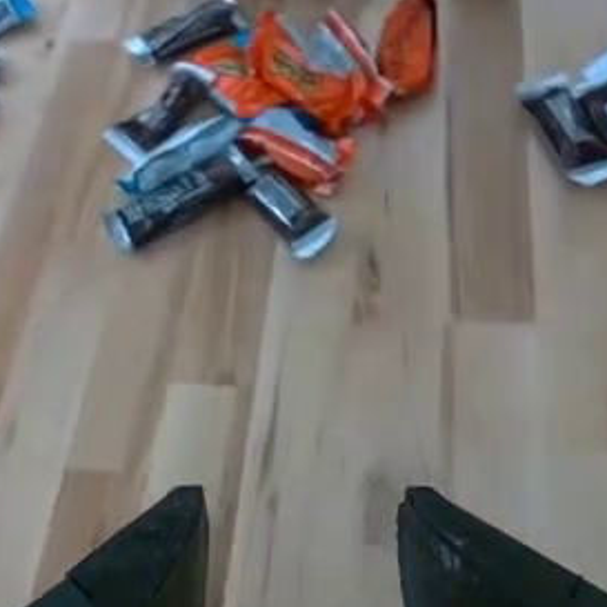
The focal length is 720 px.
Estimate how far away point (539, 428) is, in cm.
32.5
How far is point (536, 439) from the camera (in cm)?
32.3
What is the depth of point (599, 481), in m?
0.311
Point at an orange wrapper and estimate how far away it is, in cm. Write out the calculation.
Location: (408, 30)
Edges: (379, 45), (434, 45)
Apparent size = 434 − 379 = 55 px
Real size ≈ 3.2 cm
Depth = focal length × real size ÷ apparent size = 720 × 3.2 ÷ 55 = 41.9 cm
